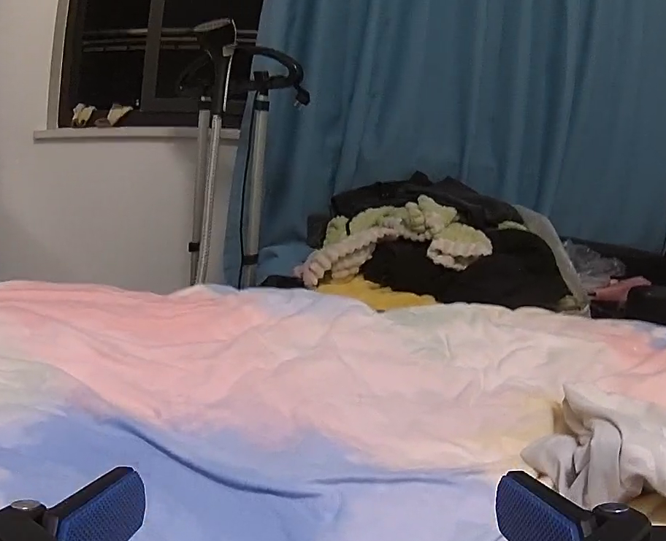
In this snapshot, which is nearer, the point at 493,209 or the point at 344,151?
the point at 493,209

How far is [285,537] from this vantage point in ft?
1.010

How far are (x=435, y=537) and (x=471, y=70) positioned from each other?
64.01 inches

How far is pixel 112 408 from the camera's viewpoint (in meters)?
0.425

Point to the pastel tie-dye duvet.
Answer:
(209, 366)

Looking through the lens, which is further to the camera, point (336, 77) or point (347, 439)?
point (336, 77)

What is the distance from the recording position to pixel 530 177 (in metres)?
1.768

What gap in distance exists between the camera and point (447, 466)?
40.1 centimetres

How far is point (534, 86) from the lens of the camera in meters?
1.698

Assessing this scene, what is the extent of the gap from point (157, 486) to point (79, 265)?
155.1 centimetres

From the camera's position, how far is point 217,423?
0.430m

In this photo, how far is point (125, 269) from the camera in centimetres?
172.2

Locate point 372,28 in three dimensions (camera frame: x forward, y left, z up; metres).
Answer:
(1.584, -0.123, 0.754)

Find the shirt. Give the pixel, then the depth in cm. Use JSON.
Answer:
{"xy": [654, 466], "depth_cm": 33.8}

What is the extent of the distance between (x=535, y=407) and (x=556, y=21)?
1.594 m

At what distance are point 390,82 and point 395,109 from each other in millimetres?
91

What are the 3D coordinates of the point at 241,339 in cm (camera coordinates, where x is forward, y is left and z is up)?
(58.7, 10.0, -7.4)

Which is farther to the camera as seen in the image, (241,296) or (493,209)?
(493,209)

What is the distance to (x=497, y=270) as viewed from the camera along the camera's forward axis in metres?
1.311
